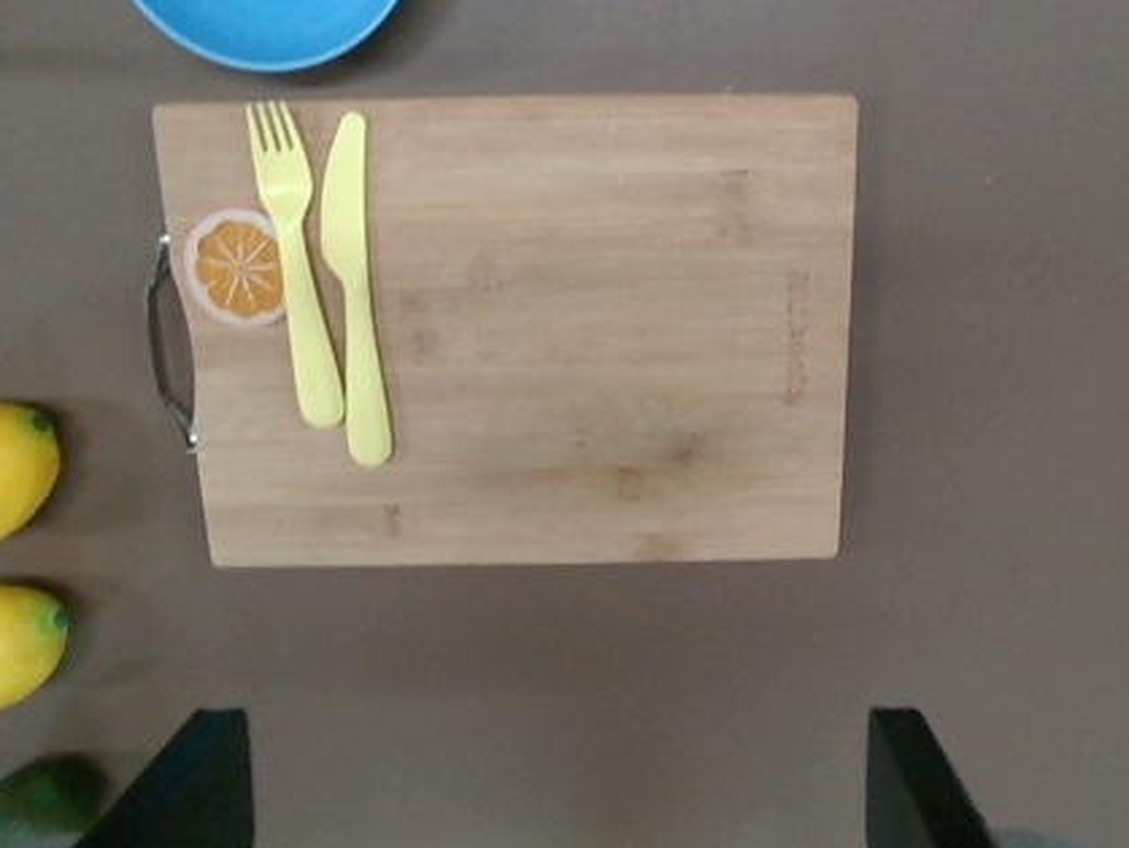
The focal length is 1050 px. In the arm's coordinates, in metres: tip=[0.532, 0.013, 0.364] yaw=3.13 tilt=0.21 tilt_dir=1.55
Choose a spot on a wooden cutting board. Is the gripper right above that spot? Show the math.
Wooden cutting board: pixel (614, 276)
Where the gripper would land: (604, 244)
Offset right in the image ~ 0.004 m
Offset up in the image ~ -0.016 m
Image right, in the arm's axes = (cos(yaw), sin(yaw)) = (cos(3.13), sin(3.13)) = (-1.000, 0.012)
Image up, in the arm's axes = (-sin(yaw), cos(yaw)) = (-0.012, -1.000)
Move = offset right * image right + offset up * image up = 0.004 * (-1.000, 0.012) + (-0.016) * (-0.012, -1.000) = (-0.004, 0.016) m
Goal = tip + move = (0.532, 0.013) + (-0.004, 0.016) = (0.528, 0.029) m
Distance to move = sqrt((-0.004)**2 + 0.016**2) = 0.016 m
Lined up (within 0.02 m)? 0.016 < 0.02, so yes
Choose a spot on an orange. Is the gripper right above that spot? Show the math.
Orange: pixel (230, 244)
Where the gripper would land: (604, 244)
Offset right in the image ~ -0.179 m
Offset up in the image ~ 0.006 m
Image right, in the arm's axes = (cos(yaw), sin(yaw)) = (cos(3.13), sin(3.13)) = (-1.000, 0.012)
Image up, in the arm's axes = (-sin(yaw), cos(yaw)) = (-0.012, -1.000)
Move = offset right * image right + offset up * image up = -0.179 * (-1.000, 0.012) + 0.006 * (-0.012, -1.000) = (0.179, -0.008) m
Goal = tip + move = (0.532, 0.013) + (0.179, -0.008) = (0.711, 0.005) m
Distance to move = sqrt(0.179**2 + (-0.008)**2) = 0.179 m
Lined up (within 0.02 m)? 0.179 >= 0.02, so no
